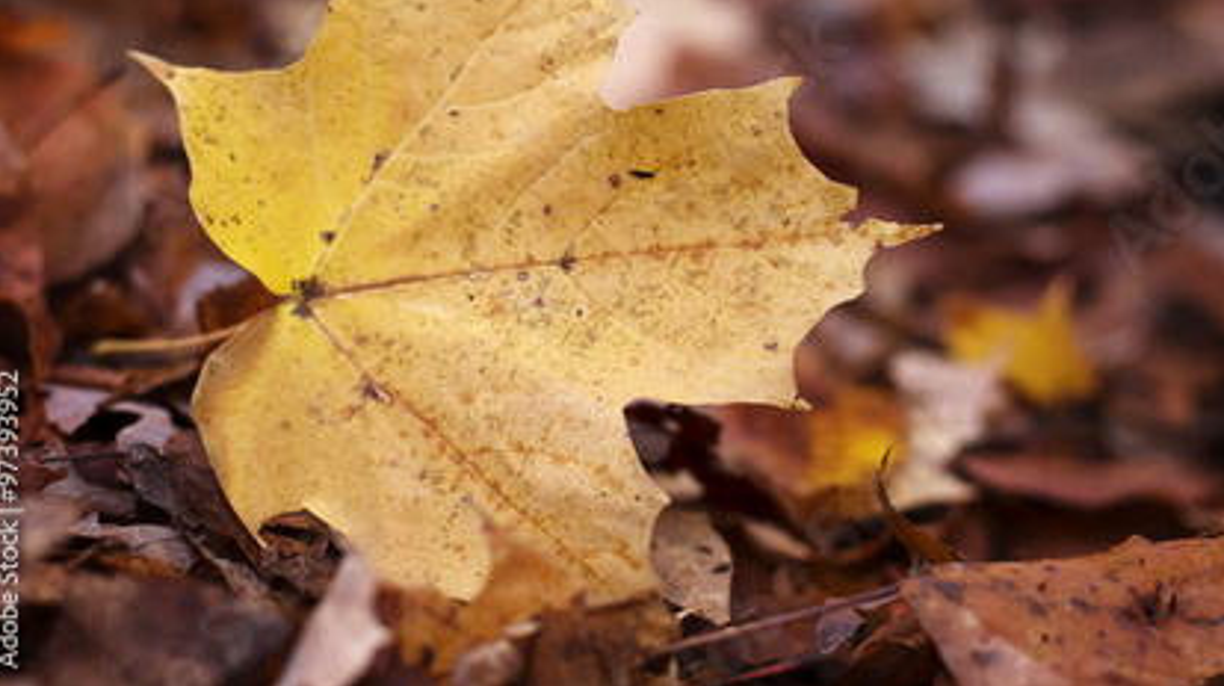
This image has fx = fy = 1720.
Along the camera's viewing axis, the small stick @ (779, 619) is 262 mm out.
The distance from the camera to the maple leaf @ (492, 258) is 278 mm.
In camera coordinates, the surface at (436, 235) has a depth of 278 mm.
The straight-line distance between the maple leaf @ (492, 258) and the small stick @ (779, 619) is 73 mm.
